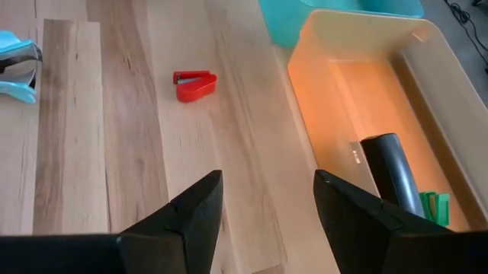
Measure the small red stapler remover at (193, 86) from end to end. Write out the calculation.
True size ≈ 3.6 cm
Edges: (176, 86), (215, 86)
Size in pixels = 215 - 176 = 39 px
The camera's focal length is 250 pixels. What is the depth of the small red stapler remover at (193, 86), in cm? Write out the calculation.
Distance = focal length × true size / size in pixels = 250 × 3.6 / 39 = 23.1 cm
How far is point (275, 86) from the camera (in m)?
0.27
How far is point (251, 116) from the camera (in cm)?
24.6
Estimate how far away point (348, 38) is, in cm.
28.2
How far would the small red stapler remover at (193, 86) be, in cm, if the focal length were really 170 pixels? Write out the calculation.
Distance = focal length × true size / size in pixels = 170 × 3.6 / 39 = 15.7 cm
